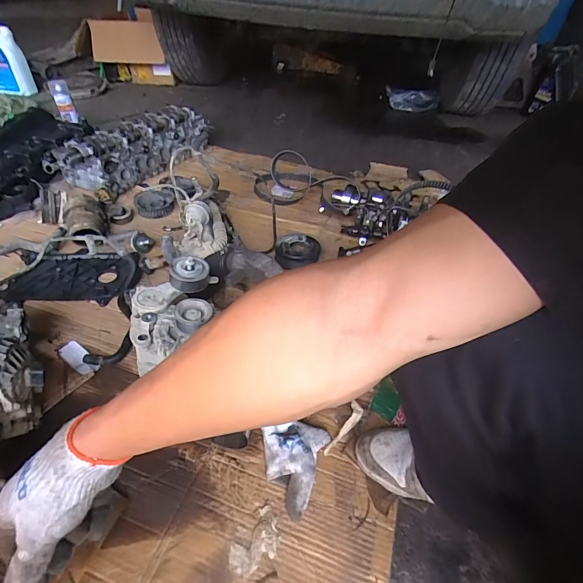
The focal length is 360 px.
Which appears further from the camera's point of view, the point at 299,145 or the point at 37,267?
the point at 299,145

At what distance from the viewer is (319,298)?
211mm

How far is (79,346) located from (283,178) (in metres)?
0.829

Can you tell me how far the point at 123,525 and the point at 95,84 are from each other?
6.241 feet

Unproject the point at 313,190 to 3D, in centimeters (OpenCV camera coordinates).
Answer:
(6.9, -32.5, 116.7)

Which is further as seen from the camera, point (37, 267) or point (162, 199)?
point (162, 199)

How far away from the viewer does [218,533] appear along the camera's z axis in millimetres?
501

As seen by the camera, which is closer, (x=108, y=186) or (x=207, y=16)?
(x=108, y=186)

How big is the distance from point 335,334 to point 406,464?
1.390ft

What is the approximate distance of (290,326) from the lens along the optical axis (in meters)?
0.214

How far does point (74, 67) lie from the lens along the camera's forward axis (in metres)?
1.711

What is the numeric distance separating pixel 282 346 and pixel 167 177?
1154mm

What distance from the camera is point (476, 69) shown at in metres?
1.418

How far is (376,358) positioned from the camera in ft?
0.671

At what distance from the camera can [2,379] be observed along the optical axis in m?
0.488

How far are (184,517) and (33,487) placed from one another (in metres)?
0.286

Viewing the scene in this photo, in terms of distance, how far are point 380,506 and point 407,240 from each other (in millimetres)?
487

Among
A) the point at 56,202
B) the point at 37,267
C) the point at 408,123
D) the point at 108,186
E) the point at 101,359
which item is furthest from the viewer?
the point at 408,123

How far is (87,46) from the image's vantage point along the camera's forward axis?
5.572 feet

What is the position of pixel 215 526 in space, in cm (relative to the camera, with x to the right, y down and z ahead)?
(-10.7, 33.0, 50.6)

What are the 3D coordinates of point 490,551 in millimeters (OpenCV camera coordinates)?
(276, 360, 501)

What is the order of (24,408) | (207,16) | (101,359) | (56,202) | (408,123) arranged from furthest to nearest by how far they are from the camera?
(408,123) > (207,16) > (56,202) > (101,359) > (24,408)

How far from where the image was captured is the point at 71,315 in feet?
2.490
